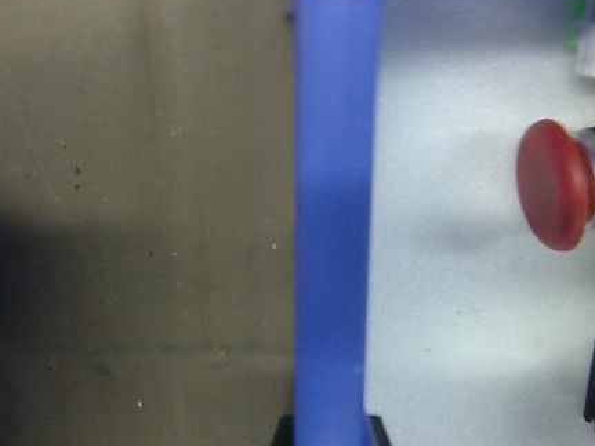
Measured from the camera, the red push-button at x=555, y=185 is 208 mm away.
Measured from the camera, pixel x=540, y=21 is 219 mm away.
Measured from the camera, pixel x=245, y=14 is 216 mm away.
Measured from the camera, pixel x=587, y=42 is 213 mm away.
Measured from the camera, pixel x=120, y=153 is 229 mm away.
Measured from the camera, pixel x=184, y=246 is 240 mm away.
